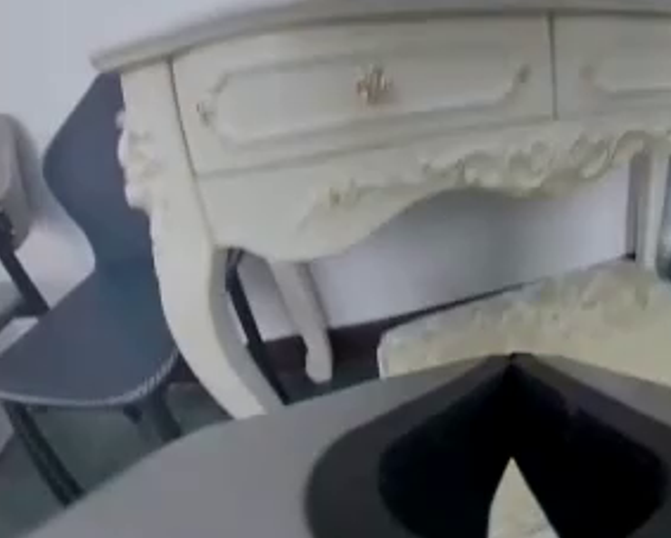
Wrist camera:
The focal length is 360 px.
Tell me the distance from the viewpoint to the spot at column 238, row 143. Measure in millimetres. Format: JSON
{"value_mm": 331}
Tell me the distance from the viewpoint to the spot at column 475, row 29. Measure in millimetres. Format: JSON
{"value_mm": 264}
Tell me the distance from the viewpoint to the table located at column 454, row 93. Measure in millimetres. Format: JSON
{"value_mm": 295}
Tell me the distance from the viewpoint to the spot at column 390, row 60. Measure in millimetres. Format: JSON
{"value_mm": 283}
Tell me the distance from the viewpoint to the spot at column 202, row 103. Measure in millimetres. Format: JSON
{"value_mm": 322}
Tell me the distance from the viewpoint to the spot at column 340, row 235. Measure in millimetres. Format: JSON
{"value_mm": 358}
